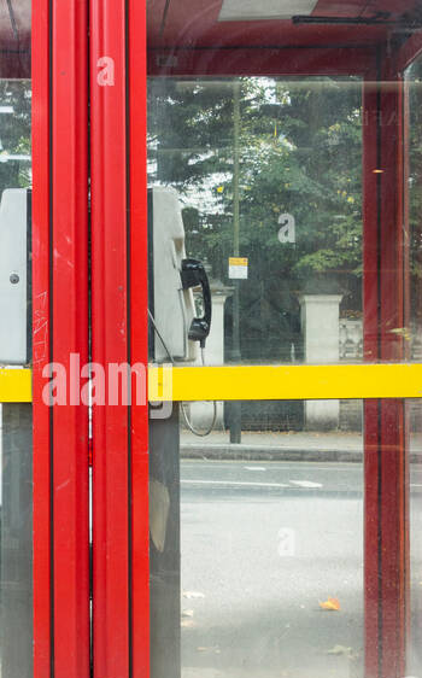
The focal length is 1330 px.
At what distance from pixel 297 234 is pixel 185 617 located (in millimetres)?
1259

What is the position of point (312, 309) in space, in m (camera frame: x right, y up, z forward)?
(0.32, 0.09, 4.22)

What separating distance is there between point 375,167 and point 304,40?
47 centimetres

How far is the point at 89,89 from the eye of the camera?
159 inches

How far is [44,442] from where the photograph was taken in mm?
3969

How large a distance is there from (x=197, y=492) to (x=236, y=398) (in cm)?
32

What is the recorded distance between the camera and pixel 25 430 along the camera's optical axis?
13.3 feet

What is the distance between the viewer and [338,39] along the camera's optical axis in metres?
4.44

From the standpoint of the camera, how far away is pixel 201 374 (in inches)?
161

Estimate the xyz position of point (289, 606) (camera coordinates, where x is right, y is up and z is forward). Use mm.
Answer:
(257, -866, 4311)

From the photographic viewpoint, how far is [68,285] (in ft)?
13.0

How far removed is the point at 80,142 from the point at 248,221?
0.59 meters

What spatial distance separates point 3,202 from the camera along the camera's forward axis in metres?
4.09

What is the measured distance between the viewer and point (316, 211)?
4.33 metres

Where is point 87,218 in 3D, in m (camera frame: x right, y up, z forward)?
(-0.37, 0.36, 4.03)

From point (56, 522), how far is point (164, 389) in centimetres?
52

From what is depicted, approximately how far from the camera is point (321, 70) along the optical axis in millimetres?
4461

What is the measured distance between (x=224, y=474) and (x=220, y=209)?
2.70 feet
